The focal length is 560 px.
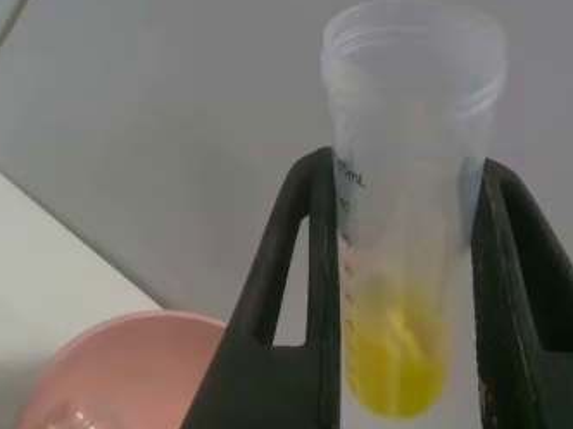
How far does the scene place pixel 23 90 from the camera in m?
0.315

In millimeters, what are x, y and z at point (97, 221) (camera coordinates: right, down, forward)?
(-107, 4, 336)

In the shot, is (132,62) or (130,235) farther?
(130,235)

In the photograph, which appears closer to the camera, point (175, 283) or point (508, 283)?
point (508, 283)

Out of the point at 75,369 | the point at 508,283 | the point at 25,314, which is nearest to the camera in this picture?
the point at 508,283

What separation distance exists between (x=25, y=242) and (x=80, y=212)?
33 millimetres

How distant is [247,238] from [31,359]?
11.7 centimetres

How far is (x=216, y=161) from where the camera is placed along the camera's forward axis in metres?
0.301

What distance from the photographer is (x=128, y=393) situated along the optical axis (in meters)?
0.249

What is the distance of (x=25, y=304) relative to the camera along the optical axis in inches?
11.59

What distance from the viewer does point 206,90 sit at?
0.942 ft

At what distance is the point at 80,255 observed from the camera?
33.6 cm

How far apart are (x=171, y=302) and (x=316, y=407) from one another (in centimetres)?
28.4

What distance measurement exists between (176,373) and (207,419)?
0.646 ft

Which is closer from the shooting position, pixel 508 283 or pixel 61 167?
pixel 508 283

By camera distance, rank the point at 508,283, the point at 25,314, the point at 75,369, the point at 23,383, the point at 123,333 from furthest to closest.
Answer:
the point at 25,314
the point at 23,383
the point at 123,333
the point at 75,369
the point at 508,283

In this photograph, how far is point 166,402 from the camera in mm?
262

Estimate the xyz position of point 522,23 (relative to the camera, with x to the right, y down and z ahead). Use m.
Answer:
(0.105, -0.085, 0.235)

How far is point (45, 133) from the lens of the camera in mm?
322

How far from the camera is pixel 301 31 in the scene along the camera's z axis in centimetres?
26.2

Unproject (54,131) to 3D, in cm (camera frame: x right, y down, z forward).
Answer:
(-12.5, -4.5, 32.0)

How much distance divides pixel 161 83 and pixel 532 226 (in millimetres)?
233

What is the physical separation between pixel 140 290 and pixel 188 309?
3.0 cm
